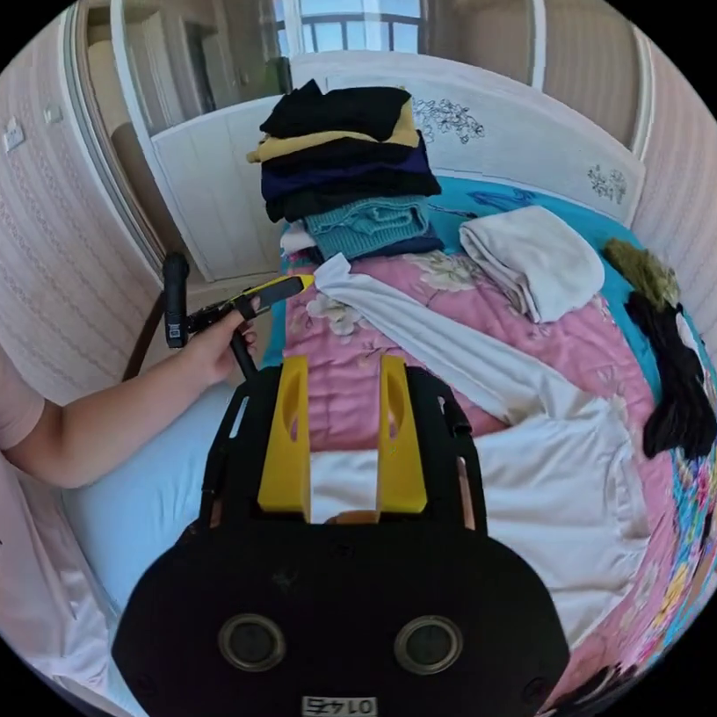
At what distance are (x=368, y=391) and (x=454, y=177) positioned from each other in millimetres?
961

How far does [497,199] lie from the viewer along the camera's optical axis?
0.78 m

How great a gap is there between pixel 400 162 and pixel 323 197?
0.16 m

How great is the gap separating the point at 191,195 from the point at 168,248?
0.59 m

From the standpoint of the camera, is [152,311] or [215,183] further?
[152,311]

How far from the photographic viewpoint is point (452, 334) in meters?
0.42

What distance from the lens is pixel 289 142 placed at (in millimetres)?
348

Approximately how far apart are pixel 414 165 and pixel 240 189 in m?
0.94

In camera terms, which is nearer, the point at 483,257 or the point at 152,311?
the point at 483,257

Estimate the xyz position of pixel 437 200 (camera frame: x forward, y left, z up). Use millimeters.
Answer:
(732, -279, 542)

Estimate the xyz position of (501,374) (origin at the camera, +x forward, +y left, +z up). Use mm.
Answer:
(390, -249, -28)

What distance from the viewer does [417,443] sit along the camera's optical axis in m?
0.08

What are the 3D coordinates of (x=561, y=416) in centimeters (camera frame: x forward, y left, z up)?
(35.6, -36.9, -10.3)

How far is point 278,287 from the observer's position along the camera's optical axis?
345 millimetres

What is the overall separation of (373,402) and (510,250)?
0.41 meters

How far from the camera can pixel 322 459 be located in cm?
31.8

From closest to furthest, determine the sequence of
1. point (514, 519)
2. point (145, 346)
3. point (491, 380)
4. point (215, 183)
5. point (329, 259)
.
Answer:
point (514, 519)
point (491, 380)
point (329, 259)
point (215, 183)
point (145, 346)

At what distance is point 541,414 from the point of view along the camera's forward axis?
350mm

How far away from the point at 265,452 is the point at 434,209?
0.86 m

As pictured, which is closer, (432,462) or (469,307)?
(432,462)

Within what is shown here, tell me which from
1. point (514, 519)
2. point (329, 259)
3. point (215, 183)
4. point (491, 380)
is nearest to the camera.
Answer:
point (514, 519)

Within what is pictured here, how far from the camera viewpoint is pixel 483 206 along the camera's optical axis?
741mm

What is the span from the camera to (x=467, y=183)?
2.623 ft
